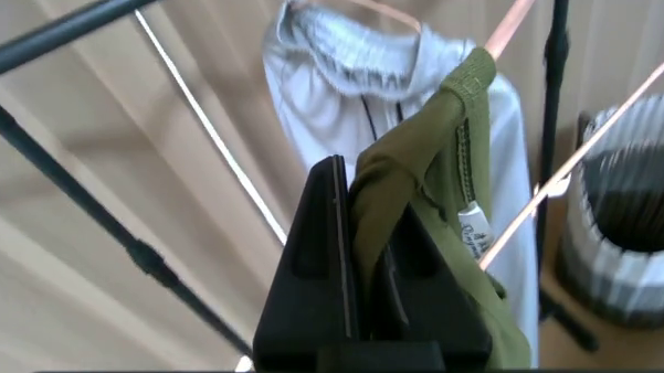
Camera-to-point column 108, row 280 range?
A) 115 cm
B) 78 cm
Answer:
B
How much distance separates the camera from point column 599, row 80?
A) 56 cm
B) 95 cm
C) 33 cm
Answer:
B
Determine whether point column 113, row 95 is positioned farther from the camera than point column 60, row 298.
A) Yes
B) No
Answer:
B
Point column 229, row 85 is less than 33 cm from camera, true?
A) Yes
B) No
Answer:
B
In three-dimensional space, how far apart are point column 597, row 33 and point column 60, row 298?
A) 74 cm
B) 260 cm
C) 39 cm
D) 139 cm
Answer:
D
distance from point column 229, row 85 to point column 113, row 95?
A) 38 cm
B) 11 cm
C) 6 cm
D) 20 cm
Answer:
D
